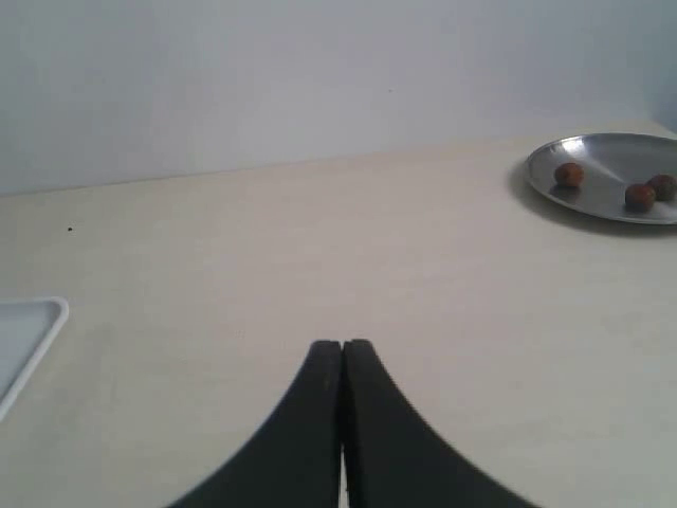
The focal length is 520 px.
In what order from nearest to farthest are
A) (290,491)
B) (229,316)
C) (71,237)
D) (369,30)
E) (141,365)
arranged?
(290,491) < (141,365) < (229,316) < (71,237) < (369,30)

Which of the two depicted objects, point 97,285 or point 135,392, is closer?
point 135,392

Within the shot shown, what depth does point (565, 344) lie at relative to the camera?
37.1cm

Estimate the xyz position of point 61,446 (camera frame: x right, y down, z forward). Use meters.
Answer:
(-0.174, 0.135, 0.333)

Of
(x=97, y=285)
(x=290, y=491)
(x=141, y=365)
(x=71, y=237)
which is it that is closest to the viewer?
(x=290, y=491)

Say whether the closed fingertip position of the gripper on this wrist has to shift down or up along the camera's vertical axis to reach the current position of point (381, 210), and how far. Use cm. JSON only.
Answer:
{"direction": "up", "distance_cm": 5.9}

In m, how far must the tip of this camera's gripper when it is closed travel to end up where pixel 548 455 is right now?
0.235

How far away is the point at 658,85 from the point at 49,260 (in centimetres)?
73.8

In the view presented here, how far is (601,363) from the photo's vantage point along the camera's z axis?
353 millimetres

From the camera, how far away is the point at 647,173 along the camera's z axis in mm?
560

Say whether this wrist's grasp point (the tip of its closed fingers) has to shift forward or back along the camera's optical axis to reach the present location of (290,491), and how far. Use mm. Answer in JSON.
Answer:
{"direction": "back", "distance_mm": 57}

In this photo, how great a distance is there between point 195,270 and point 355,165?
0.261 m

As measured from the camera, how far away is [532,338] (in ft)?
1.242

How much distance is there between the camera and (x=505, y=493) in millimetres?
63

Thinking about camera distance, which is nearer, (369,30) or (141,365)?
(141,365)

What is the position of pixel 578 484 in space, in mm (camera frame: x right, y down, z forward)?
(131, 136, 285)

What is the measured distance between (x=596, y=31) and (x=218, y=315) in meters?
0.545

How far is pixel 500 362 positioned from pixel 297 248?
0.221m

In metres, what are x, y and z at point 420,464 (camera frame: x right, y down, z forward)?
(0.011, 0.031, 0.070)

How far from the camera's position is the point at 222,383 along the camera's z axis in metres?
0.367

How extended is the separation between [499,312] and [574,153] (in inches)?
11.56

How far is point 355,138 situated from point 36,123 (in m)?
0.391

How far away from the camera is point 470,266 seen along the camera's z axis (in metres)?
0.457

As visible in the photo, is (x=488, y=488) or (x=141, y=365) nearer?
(x=488, y=488)

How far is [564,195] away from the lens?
54.2 centimetres

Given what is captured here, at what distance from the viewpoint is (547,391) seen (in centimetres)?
33.8

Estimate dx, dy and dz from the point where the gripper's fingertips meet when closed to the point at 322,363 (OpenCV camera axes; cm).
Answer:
(-0.4, -0.8, -1.8)
